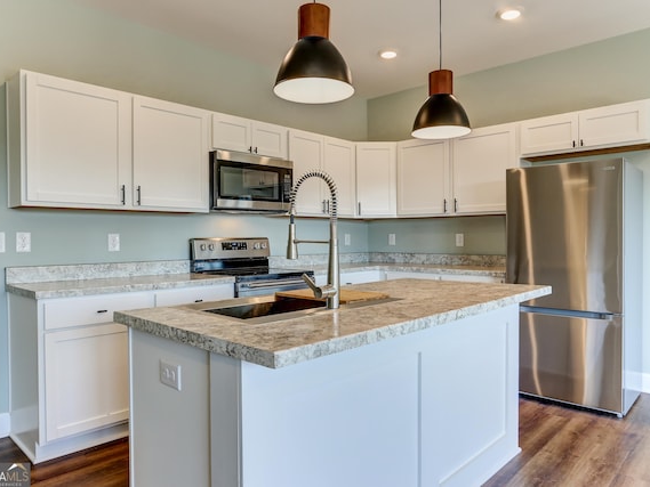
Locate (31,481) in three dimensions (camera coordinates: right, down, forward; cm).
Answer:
(-139, 113, 223)

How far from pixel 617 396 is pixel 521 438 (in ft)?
2.68

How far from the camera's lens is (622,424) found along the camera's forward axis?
291 cm

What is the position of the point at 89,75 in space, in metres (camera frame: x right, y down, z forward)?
(-1.55, -1.11, 3.10)

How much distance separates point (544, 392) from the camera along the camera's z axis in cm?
332

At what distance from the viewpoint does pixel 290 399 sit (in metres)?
1.33

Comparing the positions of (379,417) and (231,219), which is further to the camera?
(231,219)

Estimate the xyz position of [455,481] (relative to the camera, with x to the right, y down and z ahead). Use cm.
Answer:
(56, 102, 201)

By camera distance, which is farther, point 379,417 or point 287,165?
point 287,165

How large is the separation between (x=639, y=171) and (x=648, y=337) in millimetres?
1234

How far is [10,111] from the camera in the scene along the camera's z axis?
268 cm

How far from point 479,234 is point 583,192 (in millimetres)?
1301

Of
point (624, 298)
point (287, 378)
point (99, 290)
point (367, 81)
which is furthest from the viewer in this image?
point (367, 81)

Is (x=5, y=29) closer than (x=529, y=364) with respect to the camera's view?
Yes

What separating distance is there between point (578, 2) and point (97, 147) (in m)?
3.17

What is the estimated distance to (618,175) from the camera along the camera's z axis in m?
2.96

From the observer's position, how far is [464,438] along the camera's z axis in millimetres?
2071

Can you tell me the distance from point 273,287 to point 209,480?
203 centimetres

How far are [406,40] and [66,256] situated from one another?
2876 millimetres

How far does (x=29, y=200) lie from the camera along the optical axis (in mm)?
2547

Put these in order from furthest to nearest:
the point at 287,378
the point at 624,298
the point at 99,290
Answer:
the point at 624,298 → the point at 99,290 → the point at 287,378

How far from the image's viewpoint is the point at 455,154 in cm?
411

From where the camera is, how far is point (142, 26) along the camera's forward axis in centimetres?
336
